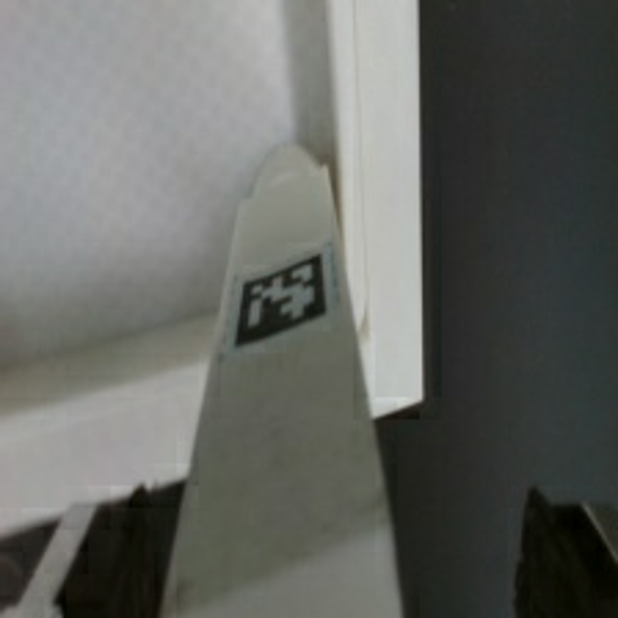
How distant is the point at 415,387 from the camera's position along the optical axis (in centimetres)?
17.6

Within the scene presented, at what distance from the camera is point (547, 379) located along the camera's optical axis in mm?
213

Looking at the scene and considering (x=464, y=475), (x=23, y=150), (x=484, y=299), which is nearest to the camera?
(x=23, y=150)

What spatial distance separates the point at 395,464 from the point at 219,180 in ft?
0.378

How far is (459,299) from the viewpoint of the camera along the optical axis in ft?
0.656

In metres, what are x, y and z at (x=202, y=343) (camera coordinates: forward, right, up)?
(0.175, -0.044, -0.009)

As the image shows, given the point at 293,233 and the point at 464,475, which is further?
the point at 464,475

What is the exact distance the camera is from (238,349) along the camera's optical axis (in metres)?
0.094

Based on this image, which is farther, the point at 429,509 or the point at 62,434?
the point at 429,509

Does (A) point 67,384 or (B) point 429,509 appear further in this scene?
(B) point 429,509

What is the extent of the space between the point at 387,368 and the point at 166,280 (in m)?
0.094

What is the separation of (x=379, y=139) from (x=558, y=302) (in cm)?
11.0

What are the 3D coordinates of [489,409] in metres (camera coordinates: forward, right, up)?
(0.215, 0.087, -0.029)

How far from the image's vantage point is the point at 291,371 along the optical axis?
0.280 feet

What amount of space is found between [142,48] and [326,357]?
120 mm

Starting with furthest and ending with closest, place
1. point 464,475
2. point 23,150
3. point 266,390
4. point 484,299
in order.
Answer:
point 464,475 > point 484,299 > point 23,150 > point 266,390

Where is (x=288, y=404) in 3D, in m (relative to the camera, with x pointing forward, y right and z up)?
(0.079, -0.005, -0.010)

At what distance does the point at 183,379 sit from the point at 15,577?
11.8 cm

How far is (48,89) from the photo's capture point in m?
0.164

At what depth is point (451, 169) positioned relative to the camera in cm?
18.6

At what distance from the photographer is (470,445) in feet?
0.717

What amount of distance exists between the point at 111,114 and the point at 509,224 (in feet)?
0.551

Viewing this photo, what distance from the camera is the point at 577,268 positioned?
20.1 cm
